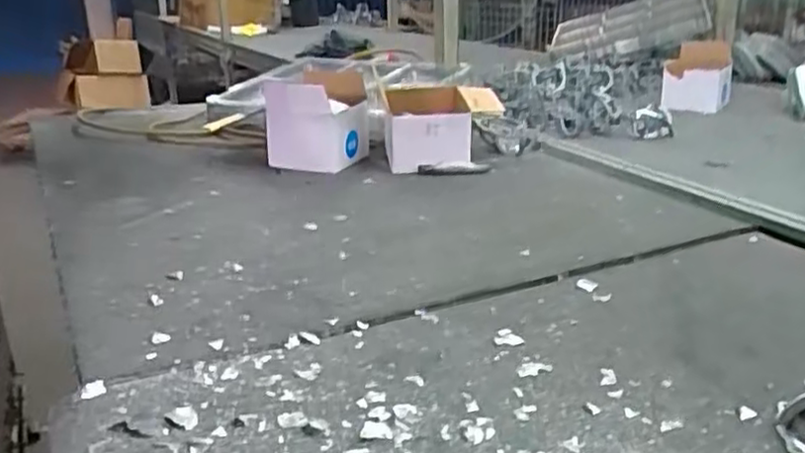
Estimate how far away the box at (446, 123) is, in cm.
116.3
